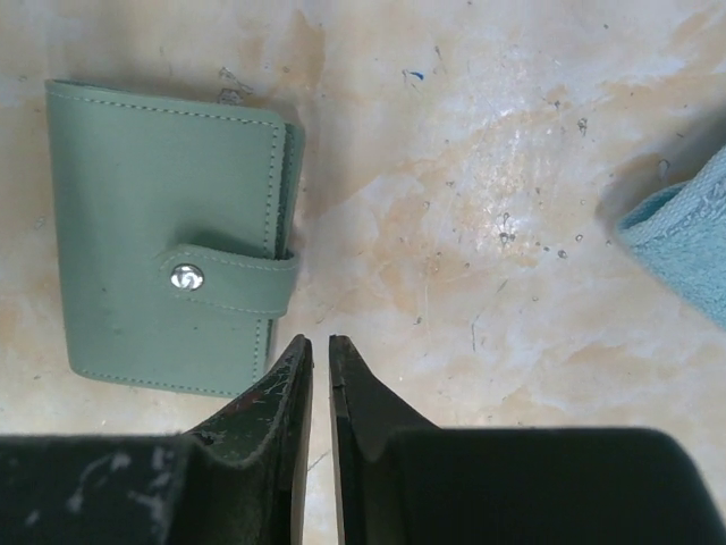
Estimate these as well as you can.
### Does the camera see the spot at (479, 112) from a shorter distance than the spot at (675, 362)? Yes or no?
Yes

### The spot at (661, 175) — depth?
162 mm

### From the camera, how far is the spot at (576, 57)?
148 mm

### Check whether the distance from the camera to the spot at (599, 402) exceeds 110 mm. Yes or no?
Yes

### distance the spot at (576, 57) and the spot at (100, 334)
180 mm

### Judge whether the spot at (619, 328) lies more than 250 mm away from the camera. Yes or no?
No

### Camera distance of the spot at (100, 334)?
170 mm

